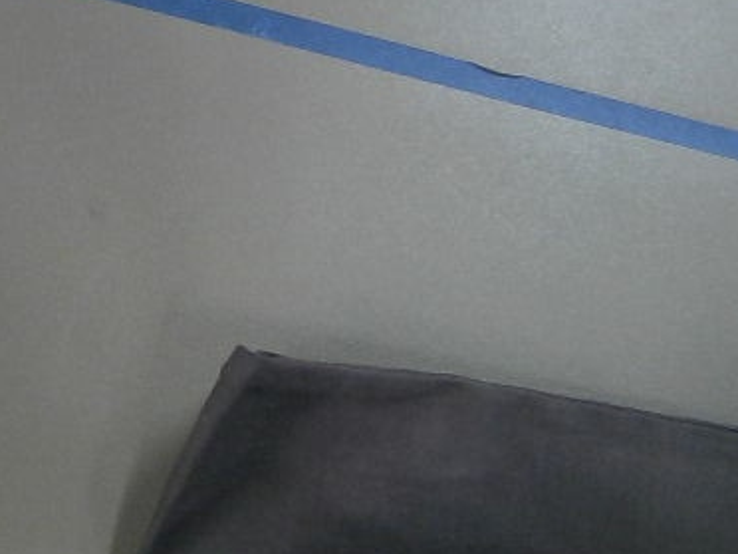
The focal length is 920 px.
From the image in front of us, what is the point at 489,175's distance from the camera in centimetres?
26.8

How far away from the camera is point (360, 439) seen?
0.763ft

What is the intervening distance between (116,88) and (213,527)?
0.119m

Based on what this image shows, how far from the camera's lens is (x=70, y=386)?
0.226 meters

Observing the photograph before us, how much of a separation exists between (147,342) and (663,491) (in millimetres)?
143

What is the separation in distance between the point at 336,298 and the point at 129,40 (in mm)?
92

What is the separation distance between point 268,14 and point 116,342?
0.342 feet

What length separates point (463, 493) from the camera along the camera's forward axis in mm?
239

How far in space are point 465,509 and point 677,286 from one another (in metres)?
0.093

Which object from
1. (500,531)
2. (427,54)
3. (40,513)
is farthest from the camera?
(427,54)

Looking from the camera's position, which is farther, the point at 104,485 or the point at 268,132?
the point at 268,132

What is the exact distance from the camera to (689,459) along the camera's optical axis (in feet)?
0.848

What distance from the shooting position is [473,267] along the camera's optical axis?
0.852 feet

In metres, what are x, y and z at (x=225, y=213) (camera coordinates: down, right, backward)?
(-0.017, -0.039, -0.247)

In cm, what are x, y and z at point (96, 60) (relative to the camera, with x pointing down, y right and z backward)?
(-5.9, -7.5, -24.9)

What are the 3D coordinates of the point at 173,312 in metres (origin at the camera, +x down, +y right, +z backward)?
(0.009, -0.050, -0.237)

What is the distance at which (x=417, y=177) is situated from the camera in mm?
263

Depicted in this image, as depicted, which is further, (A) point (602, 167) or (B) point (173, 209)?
(A) point (602, 167)

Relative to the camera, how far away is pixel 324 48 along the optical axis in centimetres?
26.6

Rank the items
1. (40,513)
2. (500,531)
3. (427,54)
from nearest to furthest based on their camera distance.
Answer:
(40,513) < (500,531) < (427,54)

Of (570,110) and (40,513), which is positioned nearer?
(40,513)

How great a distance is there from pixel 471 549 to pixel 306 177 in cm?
10.7

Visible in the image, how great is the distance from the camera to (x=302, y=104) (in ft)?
0.854
